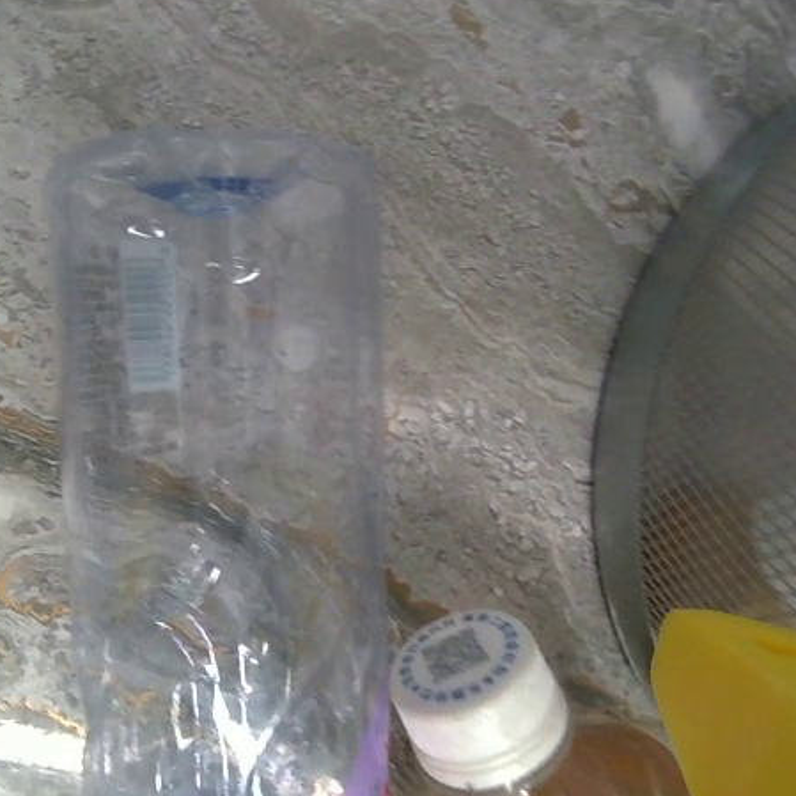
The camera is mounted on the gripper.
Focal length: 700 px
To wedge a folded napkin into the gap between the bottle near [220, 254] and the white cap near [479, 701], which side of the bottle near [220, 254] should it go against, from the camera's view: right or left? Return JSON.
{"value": "right"}

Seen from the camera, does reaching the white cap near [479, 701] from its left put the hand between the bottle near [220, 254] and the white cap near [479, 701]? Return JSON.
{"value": "yes"}

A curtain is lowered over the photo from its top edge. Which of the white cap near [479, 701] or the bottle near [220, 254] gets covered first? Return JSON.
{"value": "the bottle"}

